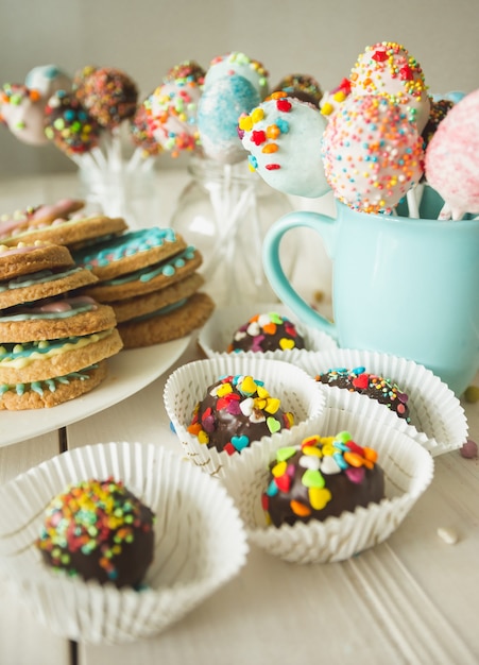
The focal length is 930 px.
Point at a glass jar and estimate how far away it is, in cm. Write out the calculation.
Pixel: (231, 228)
Opposite edges: (211, 160), (252, 303)
Size in the image = sqrt((252 - 211)**2 + (303 - 160)**2) = 149 px
Real size ~ 8.5 cm
Distance = focal length * real size / size in the image = 930 * 8.5 / 149 = 53.1 cm
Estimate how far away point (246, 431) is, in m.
0.370
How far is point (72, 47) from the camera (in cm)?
68.7
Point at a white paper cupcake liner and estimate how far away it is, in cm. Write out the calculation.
Pixel: (349, 525)
Opposite edges: (241, 516), (432, 463)
Size in the image = sqrt((432 - 241)**2 + (516 - 463)**2) = 198 px
Real size ~ 7.3 cm
Distance = focal length * real size / size in the image = 930 * 7.3 / 198 = 34.3 cm
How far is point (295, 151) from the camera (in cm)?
38.2
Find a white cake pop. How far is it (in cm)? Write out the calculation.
Pixel: (286, 145)
Opposite edges: (267, 99), (310, 197)
Size in the image = sqrt((310 - 267)**2 + (197 - 99)**2) = 107 px
Real size ~ 4.4 cm
Distance = focal length * real size / size in the image = 930 * 4.4 / 107 = 38.2 cm
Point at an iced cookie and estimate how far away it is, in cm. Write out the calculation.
Pixel: (130, 252)
Opposite edges: (77, 265), (183, 239)
Size in the image = sqrt((183 - 77)**2 + (265 - 239)**2) = 109 px
Real size ~ 5.4 cm
Distance = focal length * real size / size in the image = 930 * 5.4 / 109 = 46.1 cm
